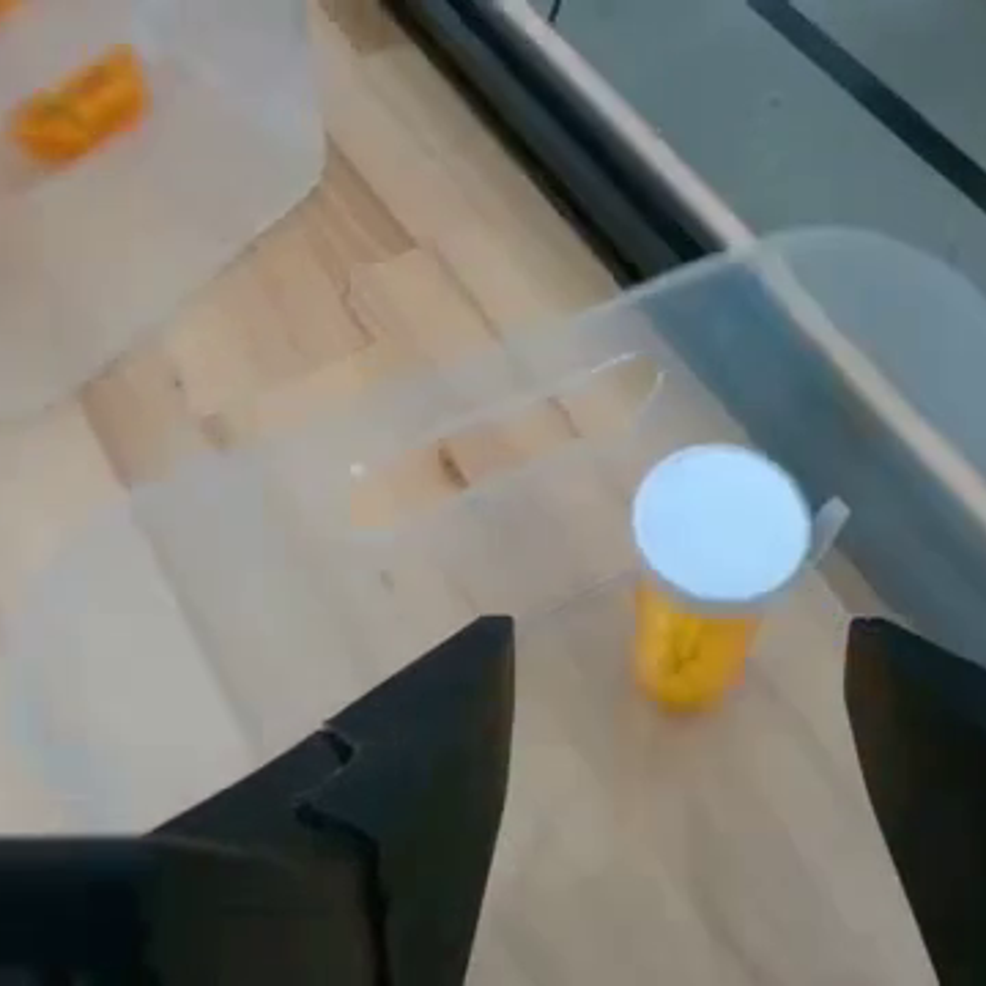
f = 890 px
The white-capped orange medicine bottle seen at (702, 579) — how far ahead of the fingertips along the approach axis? around 1.3 centimeters
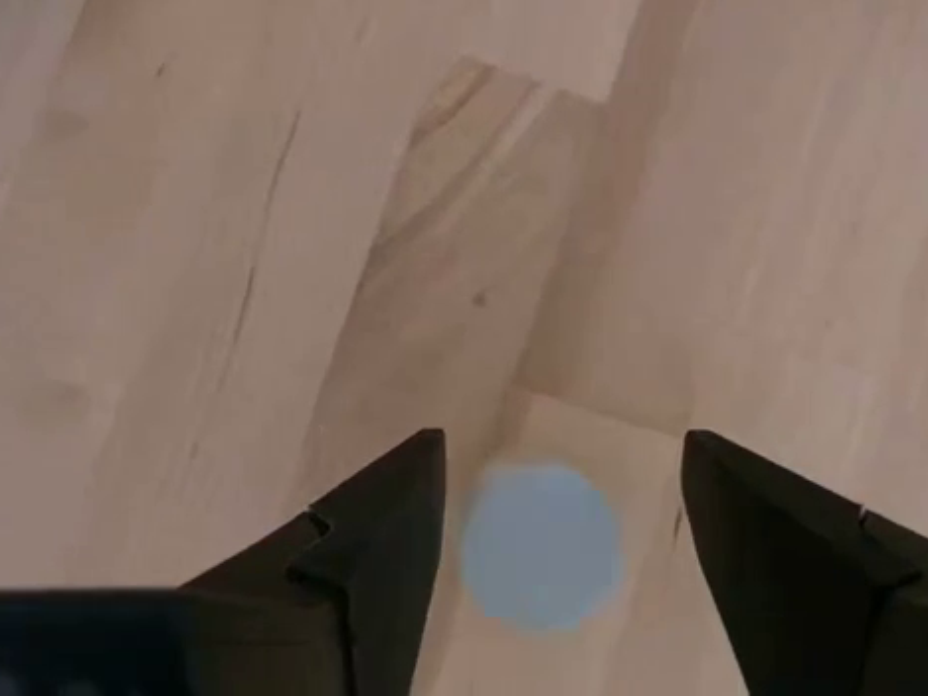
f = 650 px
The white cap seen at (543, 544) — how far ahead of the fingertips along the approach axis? around 2.7 centimeters
